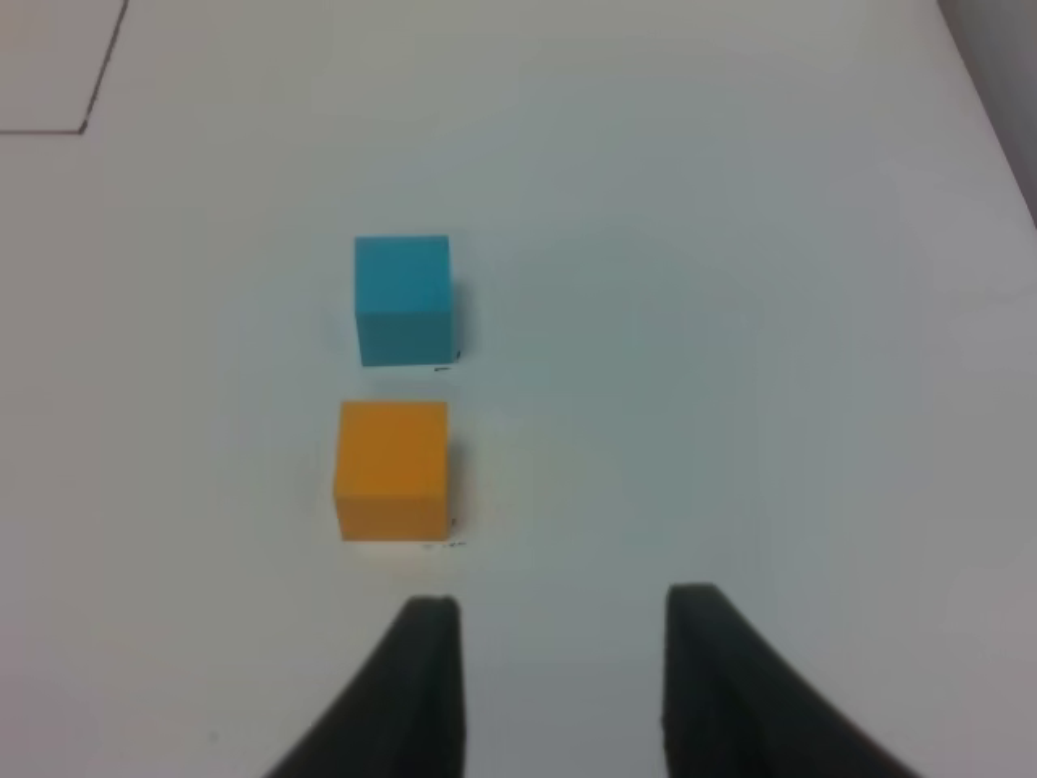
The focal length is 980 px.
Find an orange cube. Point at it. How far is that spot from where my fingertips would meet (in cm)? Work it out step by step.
Where the fingertips would meet: pixel (542, 636), depth ≈ 12.0 cm
Orange cube: pixel (391, 474), depth ≈ 36.0 cm
Forward = object depth - fingertip depth = 36.0 - 12.0 = 24.0 cm
Right of the fingertips ≈ -5.0 cm
Down from the fingertips ≈ 0.1 cm
Straight-line distance = √(forward² + right² + down²) = √(24.0² + (-5.0)² + 0.1²) = 24.5 cm
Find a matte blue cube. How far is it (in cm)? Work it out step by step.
Position in the image: (405, 295)
Edge pixels: (402, 237), (405, 364)
Size in pixels = √((405 - 402)² + (364 - 237)²) = 127 px
Real size ≈ 5.5 cm
Distance from the camera = focal length · real size / size in pixels = 980 · 5.5 / 127 = 42.4 cm
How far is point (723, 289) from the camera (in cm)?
47.5
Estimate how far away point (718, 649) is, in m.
0.099
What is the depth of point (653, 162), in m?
0.523
